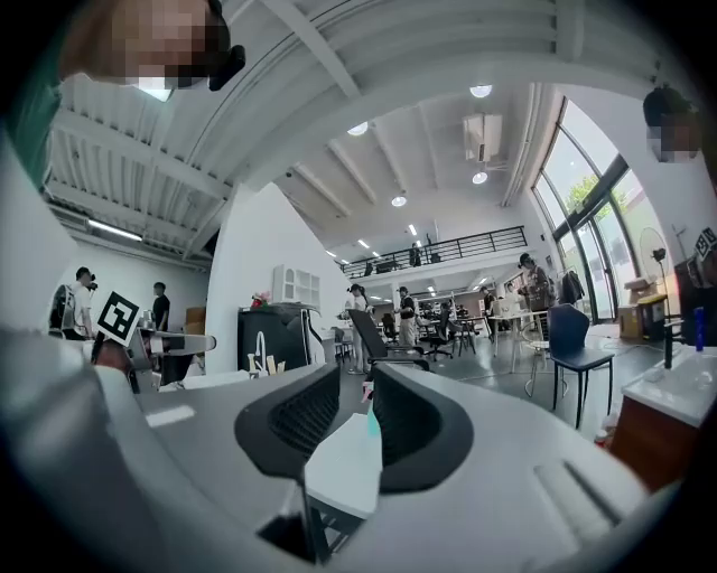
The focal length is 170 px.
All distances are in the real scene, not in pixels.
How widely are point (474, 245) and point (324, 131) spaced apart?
574.7 centimetres

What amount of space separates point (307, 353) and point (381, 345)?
0.645m

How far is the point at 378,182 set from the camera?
18.621 feet

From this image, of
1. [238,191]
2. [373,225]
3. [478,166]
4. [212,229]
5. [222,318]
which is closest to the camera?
[222,318]

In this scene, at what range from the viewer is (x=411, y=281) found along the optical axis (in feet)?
18.808

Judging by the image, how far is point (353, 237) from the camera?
7.223 m

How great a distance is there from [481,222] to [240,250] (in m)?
6.751

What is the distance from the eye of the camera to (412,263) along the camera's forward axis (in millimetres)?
6056

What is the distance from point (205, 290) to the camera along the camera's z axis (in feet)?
10.777

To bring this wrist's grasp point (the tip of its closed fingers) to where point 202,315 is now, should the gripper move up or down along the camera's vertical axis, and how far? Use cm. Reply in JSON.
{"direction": "down", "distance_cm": 35.5}

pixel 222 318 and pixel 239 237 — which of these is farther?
pixel 239 237

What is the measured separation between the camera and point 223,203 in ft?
5.478

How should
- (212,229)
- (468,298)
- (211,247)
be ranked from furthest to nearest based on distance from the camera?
1. (468,298)
2. (211,247)
3. (212,229)

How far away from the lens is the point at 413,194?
5.956 meters

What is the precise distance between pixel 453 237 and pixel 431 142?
10.557 ft

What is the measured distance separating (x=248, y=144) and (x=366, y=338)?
210.8 centimetres

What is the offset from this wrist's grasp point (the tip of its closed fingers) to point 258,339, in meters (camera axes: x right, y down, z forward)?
(-0.633, 0.329, 0.876)

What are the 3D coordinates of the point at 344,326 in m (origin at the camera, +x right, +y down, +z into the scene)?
(-0.298, 1.126, 4.141)

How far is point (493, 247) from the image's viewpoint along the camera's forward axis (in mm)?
4612

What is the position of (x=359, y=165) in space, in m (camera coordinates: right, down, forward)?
(0.089, -3.851, 4.954)

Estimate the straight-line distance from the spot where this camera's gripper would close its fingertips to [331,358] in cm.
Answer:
322.1

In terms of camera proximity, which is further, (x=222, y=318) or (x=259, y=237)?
(x=259, y=237)

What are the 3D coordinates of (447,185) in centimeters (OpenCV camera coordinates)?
(332.0, -350.8, 524.5)

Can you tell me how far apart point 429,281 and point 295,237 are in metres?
4.768

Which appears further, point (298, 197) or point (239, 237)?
point (298, 197)

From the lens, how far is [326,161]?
15.376 feet

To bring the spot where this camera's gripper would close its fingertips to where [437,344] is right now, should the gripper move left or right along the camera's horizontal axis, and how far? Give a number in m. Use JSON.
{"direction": "right", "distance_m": 1.524}
